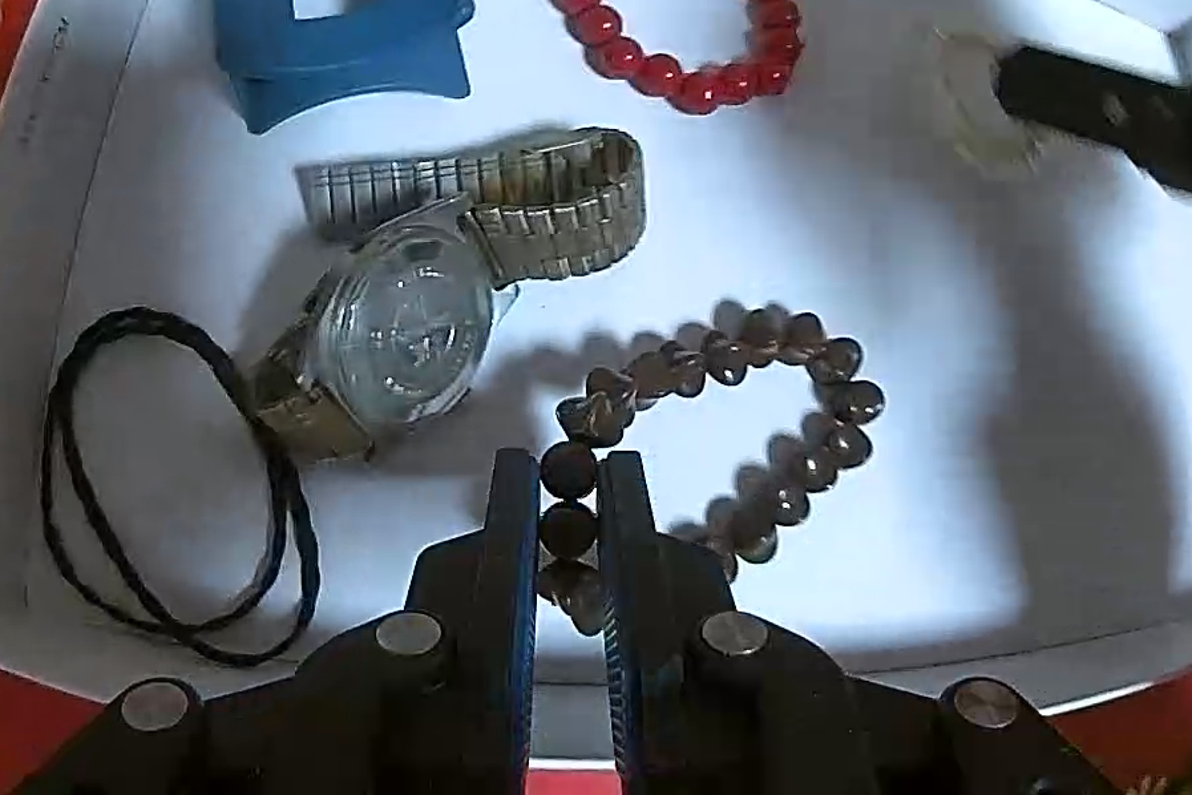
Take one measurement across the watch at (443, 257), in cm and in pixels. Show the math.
Real size: about 4.4 cm
Opposite edges: (430, 157), (463, 397)
Size in pixels = sqrt((463 - 430)^2 + (397 - 157)^2) = 242 px
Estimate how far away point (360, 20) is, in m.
0.14
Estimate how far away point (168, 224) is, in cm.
15.0
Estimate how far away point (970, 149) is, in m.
0.17
